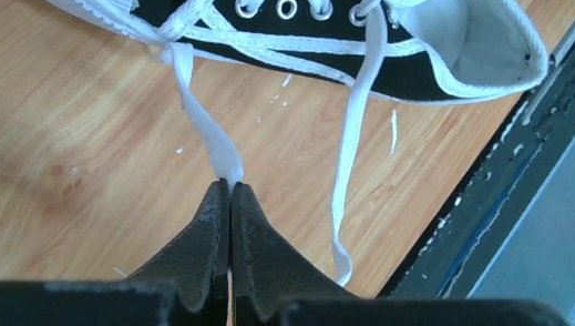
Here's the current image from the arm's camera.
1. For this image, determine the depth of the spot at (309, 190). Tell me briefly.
30.3 cm.
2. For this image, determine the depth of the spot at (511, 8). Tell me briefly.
22.4 cm.
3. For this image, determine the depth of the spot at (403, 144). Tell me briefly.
34.9 cm.
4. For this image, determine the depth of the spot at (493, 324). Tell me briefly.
3.5 cm.
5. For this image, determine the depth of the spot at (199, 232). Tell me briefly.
10.2 cm.
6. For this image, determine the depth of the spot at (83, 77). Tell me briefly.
18.9 cm.
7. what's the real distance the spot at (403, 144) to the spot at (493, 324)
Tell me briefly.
Around 32.1 cm.
